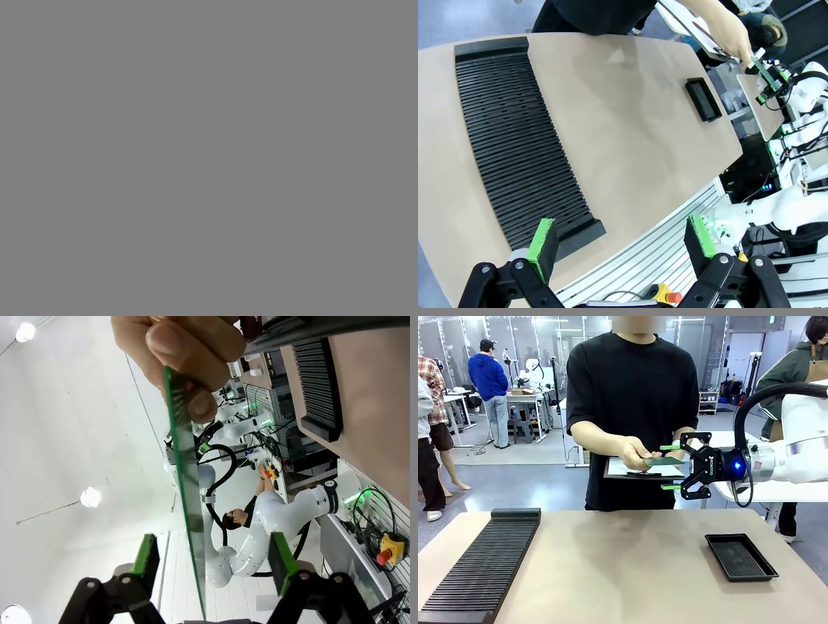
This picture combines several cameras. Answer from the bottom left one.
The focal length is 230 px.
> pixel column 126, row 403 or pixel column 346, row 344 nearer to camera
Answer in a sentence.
Pixel column 346, row 344 is nearer.
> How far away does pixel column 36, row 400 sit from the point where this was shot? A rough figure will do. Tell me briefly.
Somewhere near 4.0 m.
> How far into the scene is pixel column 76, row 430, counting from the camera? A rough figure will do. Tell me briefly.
Depth: 4.6 m.
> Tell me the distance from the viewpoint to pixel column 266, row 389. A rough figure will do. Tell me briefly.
Looks like 1.7 m.
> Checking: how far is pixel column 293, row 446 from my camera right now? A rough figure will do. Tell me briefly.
About 2.0 m from the camera.
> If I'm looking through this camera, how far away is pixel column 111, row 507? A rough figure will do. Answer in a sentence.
Pixel column 111, row 507 sits about 5.6 m away.
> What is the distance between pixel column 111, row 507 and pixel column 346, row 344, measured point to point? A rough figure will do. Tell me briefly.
Close to 6.0 m.
